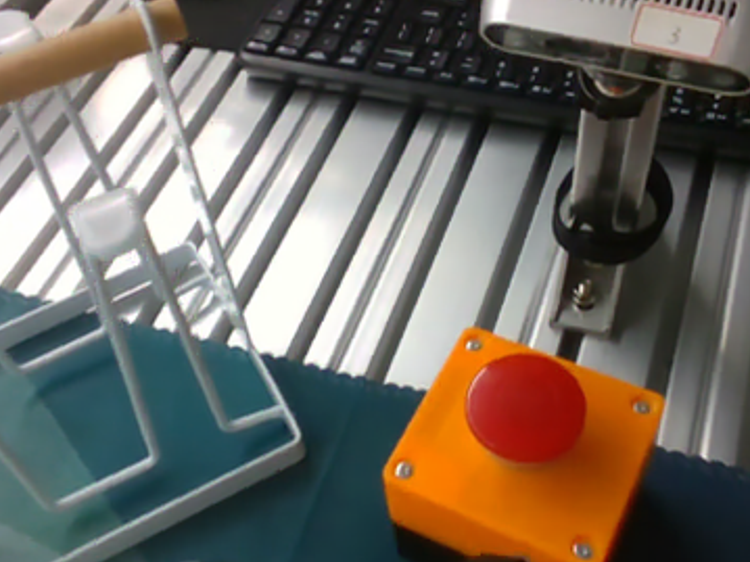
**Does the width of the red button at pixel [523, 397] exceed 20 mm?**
Yep

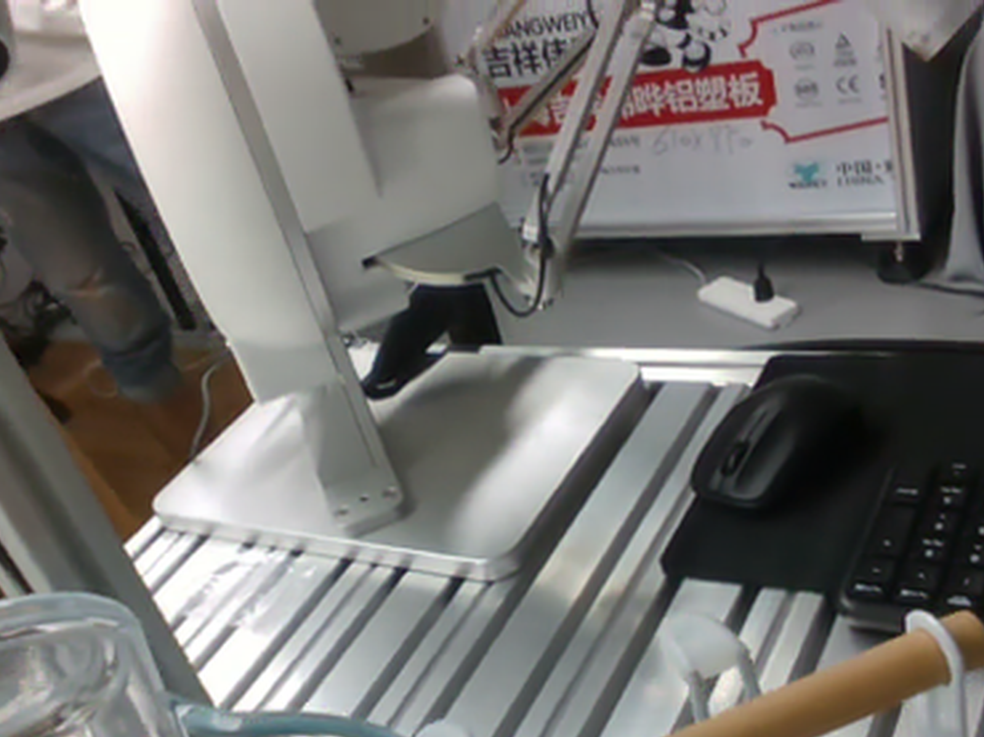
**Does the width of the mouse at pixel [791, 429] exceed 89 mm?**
Nope

